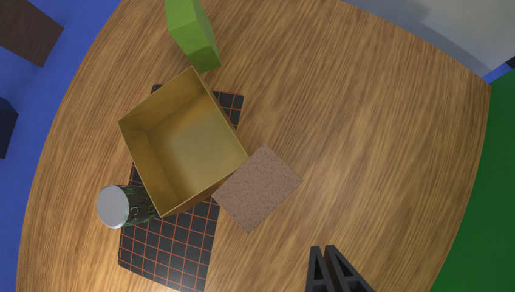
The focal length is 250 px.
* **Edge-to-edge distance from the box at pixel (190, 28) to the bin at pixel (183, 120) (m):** 0.035
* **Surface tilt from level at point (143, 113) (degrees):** 90
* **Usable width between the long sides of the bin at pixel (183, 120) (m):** 0.163
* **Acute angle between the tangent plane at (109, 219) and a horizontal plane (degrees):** 0
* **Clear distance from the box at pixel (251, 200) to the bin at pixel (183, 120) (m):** 0.005
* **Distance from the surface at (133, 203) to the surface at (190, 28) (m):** 0.293
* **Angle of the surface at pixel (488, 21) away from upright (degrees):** 0
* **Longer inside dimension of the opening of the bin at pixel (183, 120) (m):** 0.182
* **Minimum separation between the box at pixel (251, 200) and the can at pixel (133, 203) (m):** 0.156
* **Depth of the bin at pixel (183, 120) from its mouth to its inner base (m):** 0.096
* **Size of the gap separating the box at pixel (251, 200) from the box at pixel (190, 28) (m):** 0.208
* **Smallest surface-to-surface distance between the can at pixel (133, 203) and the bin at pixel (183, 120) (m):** 0.035
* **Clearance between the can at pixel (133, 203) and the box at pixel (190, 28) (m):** 0.252
